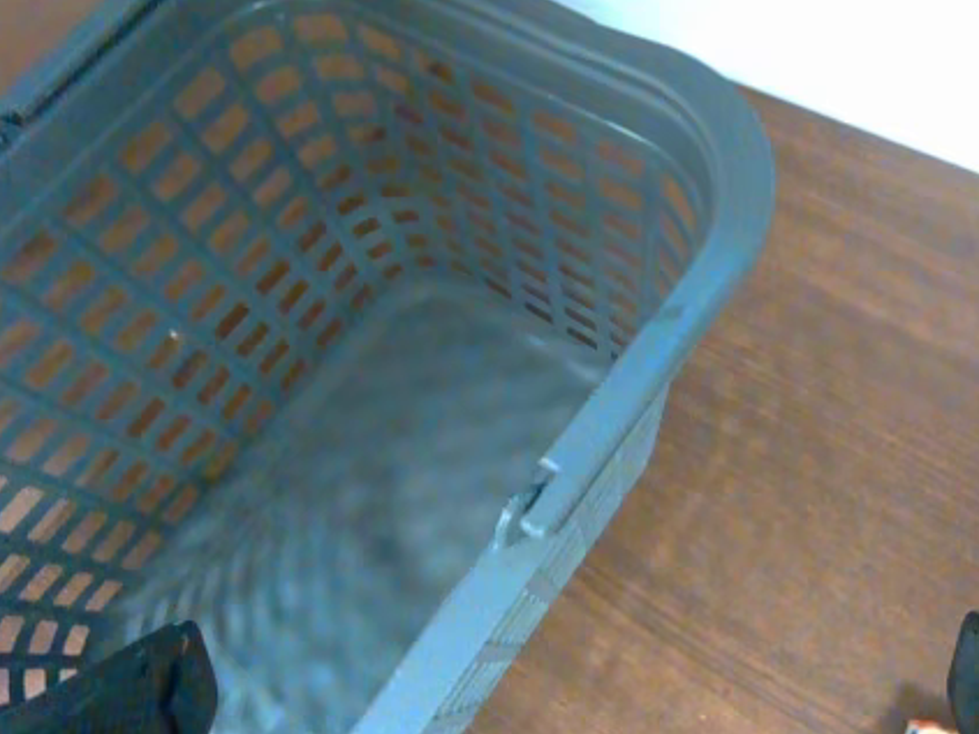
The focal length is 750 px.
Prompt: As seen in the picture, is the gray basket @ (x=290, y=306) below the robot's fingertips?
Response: No.

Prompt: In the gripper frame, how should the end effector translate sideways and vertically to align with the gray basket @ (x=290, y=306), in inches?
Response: Move 7.5 in to the left and 3.5 in down.

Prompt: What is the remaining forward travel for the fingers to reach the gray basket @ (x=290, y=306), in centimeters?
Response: 38.6 cm from the fingertips.

